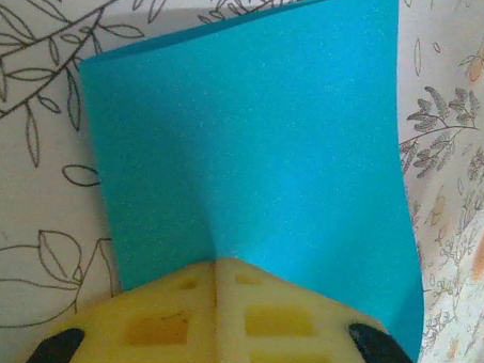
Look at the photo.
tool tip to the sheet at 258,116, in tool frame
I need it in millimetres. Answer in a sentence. In the tool frame, the sheet at 258,116 is offset from the fingertips by 9 millimetres right, 36 millimetres up and 9 millimetres forward.
